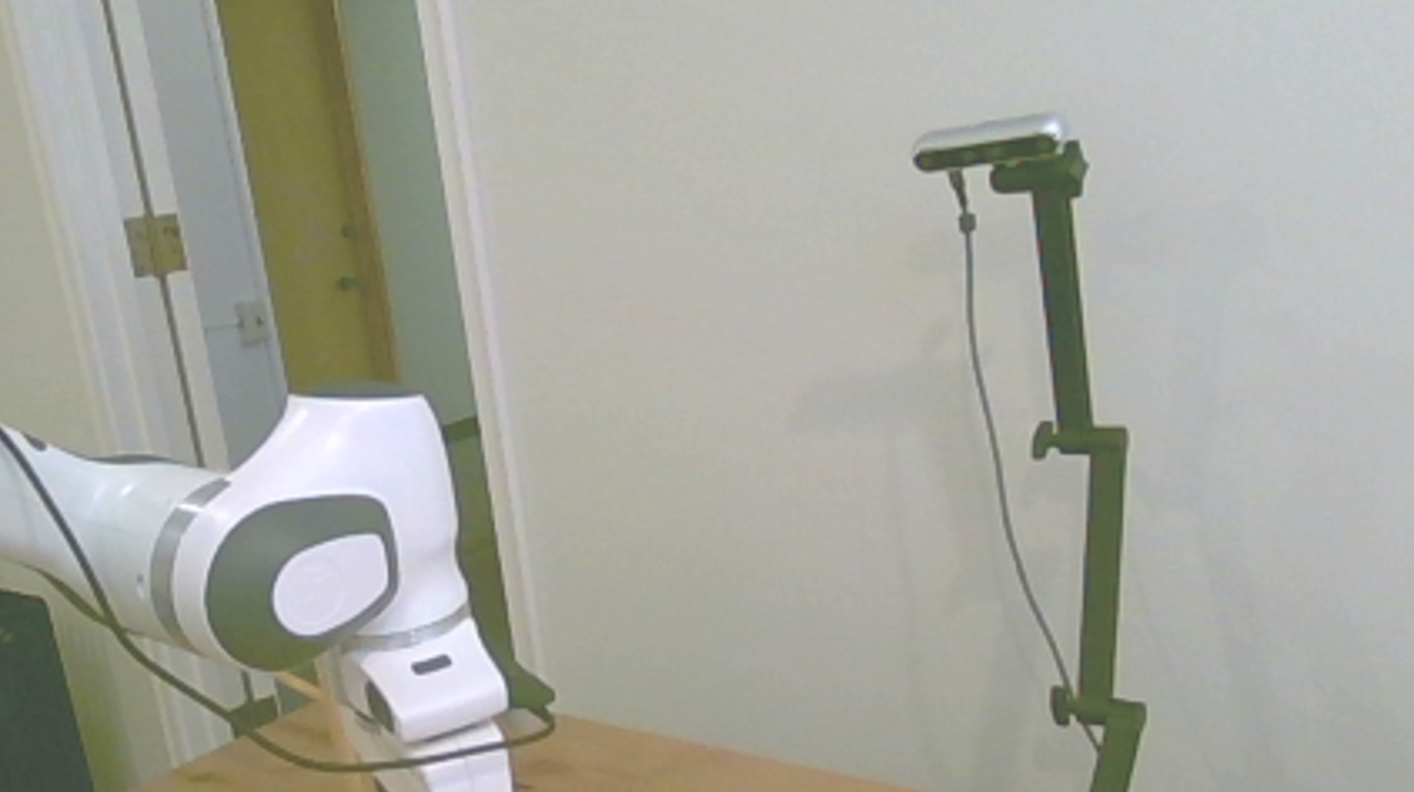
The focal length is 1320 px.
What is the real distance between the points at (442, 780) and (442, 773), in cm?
0.3
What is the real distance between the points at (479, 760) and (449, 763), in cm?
1.6
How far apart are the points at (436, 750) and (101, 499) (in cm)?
21.8
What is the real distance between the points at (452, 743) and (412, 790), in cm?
6.6
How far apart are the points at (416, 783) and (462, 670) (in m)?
0.076
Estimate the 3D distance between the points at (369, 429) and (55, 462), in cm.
15.8
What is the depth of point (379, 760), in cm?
79.8
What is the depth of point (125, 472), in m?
0.699
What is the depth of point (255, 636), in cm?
62.7
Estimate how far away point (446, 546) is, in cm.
71.8
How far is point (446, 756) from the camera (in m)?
0.687
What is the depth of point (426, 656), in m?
0.714
